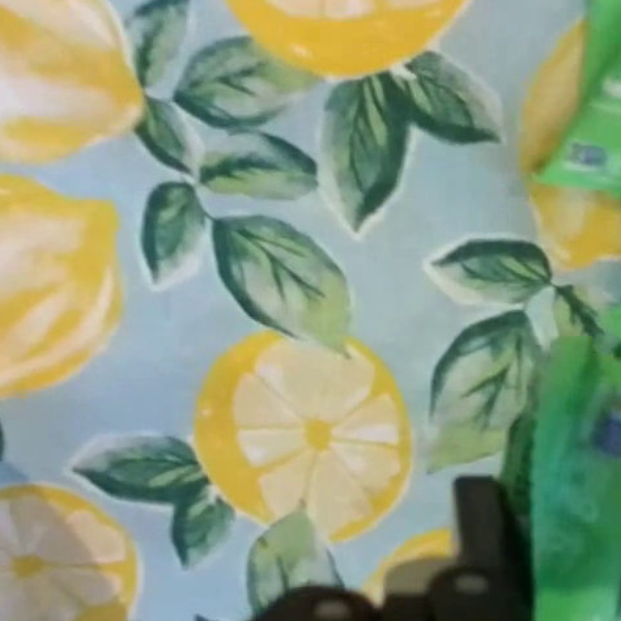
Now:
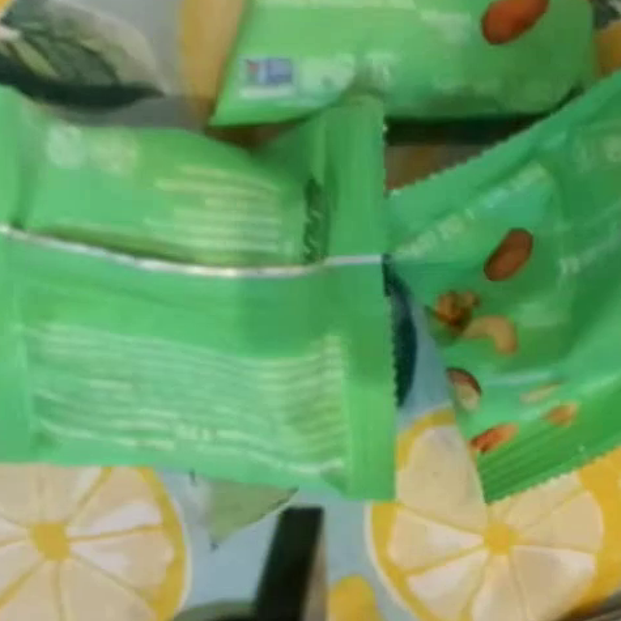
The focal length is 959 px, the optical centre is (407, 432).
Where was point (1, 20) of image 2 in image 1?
[406, 65]
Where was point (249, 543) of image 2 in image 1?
[453, 477]
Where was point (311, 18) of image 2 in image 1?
out of view
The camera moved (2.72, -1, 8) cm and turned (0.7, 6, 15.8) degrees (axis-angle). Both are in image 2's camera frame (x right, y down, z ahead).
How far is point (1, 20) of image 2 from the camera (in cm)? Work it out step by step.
Match in image 1: (406, 65)
Lens distortion: small
With the camera's turn undone = (406, 65) rotated by (-0.7, -6, -15.8) degrees = (207, 102)
Disparity in x = 207 - 1 = 206 px
Pixels from centre = 207 - 407 = -200 px
Depth = (focal length · move right - pixels from centre · move ahead) / disparity = (959 · 2.72 - (-200) · 8) / 206 = (2608.48 - (-1600)) / 206 = 4208.48 / 206 = 20.4 cm
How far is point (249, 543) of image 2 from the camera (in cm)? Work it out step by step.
Match in image 1: (453, 477)
Lens distortion: small
With the camera's turn undone = (453, 477) rotated by (-0.7, -6, -15.8) degrees = (366, 488)
Disparity in x = 366 - 249 = 117 px
Pixels from centre = 366 - 407 = -41 px
Depth = (focal length · move right - pixels from centre · move ahead) / disparity = (959 · 2.72 - (-41) · 8) / 117 = (2608.48 - (-328)) / 117 = 2936.48 / 117 = 25.1 cm
